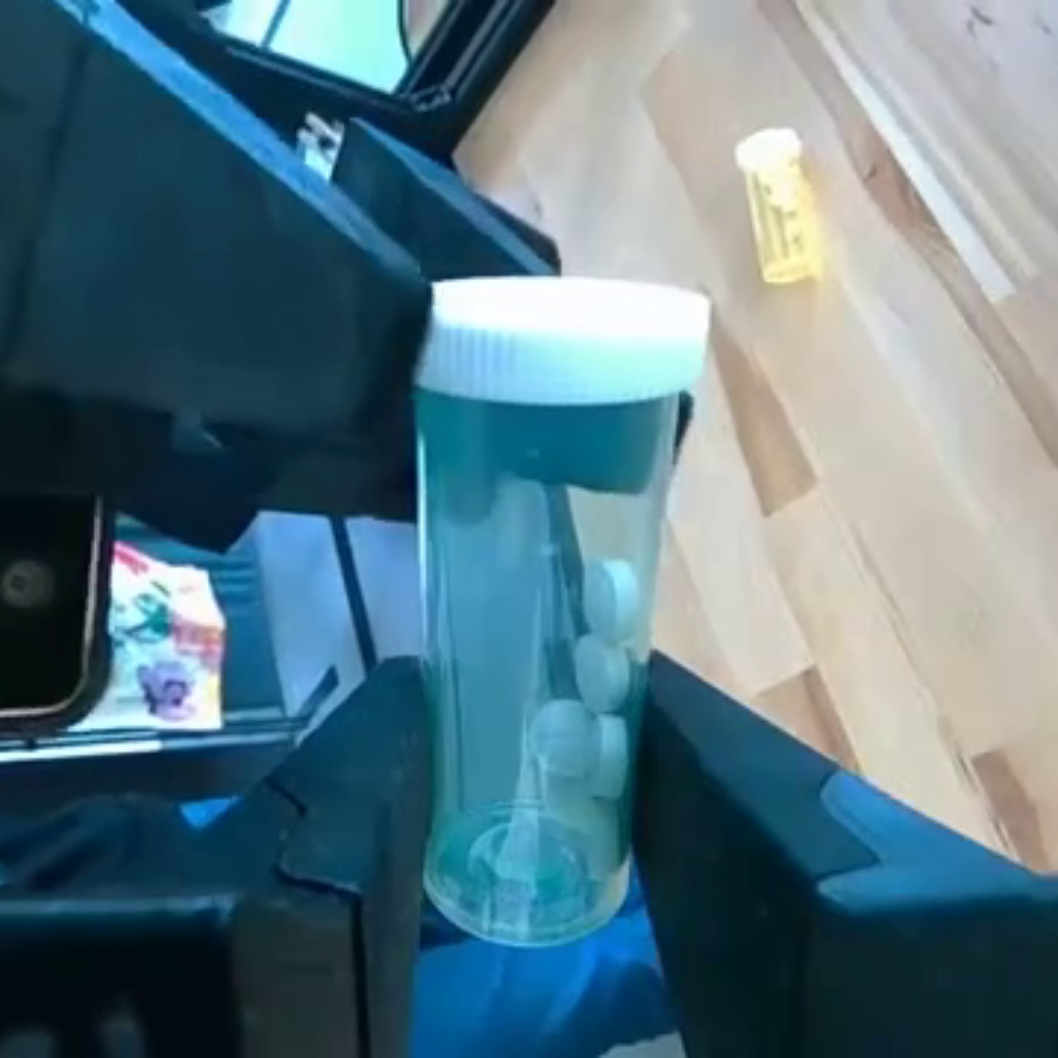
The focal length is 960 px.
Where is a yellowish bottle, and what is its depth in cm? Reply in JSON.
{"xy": [768, 157], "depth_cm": 41.8}
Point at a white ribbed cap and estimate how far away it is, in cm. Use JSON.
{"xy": [542, 339], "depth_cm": 8.1}
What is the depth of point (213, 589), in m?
2.59
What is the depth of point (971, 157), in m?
0.36
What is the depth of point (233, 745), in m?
2.46
